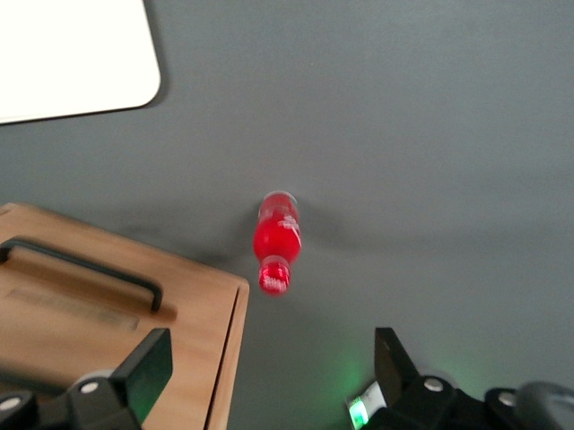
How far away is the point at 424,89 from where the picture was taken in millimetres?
411

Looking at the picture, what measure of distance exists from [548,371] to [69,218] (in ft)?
2.590

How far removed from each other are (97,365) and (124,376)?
0.230 metres

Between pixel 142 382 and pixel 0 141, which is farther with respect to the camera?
pixel 0 141

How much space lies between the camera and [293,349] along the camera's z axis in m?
0.546

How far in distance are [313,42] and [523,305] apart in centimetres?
49.7

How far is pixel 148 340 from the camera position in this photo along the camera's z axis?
0.415ft

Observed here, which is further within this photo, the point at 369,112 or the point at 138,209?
the point at 138,209

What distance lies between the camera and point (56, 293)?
33.9cm

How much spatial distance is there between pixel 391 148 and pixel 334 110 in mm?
88

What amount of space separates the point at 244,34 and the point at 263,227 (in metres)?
0.216

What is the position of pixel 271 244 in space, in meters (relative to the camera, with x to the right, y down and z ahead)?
(-0.019, 0.028, 0.342)

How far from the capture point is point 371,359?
561 millimetres

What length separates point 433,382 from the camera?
94 mm

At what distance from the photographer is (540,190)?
46.3cm

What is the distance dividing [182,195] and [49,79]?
0.194 meters

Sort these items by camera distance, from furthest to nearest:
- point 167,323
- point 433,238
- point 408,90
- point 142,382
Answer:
point 433,238 → point 408,90 → point 167,323 → point 142,382

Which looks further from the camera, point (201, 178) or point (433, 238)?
point (433, 238)

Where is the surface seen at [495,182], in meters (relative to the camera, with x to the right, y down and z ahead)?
(0.272, -0.044, 0.456)

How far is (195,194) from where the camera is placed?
1.466 feet

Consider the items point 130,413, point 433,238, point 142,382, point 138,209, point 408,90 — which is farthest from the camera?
point 433,238

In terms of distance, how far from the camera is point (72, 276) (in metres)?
0.368

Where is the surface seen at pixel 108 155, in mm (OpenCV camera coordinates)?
(-226, -74, 424)
